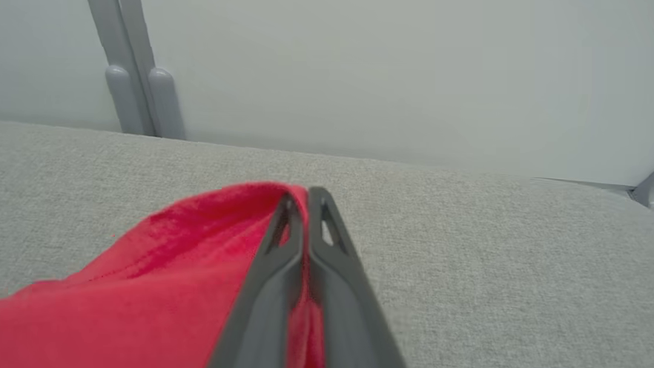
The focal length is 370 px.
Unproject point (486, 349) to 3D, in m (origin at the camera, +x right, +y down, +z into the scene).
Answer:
(0.090, 0.093, 0.218)

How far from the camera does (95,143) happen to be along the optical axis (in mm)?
276

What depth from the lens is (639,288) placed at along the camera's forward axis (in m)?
0.273

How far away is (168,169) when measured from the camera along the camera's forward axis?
269 mm

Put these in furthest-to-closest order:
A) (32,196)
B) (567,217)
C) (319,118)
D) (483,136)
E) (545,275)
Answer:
(483,136) → (319,118) → (567,217) → (545,275) → (32,196)

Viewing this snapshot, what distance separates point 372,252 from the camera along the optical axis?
0.245 metres

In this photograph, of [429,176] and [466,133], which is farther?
[466,133]

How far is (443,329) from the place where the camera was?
0.723 ft

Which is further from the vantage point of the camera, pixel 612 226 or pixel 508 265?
pixel 612 226

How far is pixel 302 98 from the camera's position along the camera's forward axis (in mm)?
482

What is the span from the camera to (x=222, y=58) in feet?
1.440

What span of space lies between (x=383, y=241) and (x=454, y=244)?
52mm

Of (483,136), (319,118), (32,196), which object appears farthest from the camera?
(483,136)

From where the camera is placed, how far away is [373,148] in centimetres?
54.3

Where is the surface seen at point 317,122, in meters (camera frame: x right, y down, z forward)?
(-0.013, -0.086, 0.508)

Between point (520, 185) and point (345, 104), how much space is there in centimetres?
24.1

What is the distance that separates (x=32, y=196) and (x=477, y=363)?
0.972 feet

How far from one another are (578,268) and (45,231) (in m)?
0.359

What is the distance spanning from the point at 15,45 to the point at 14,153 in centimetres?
23.2

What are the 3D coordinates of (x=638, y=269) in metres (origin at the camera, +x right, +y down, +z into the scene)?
(0.229, 0.063, 0.286)

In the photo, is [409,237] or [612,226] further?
[612,226]

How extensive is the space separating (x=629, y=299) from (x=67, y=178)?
15.81 inches

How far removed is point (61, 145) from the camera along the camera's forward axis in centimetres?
26.9
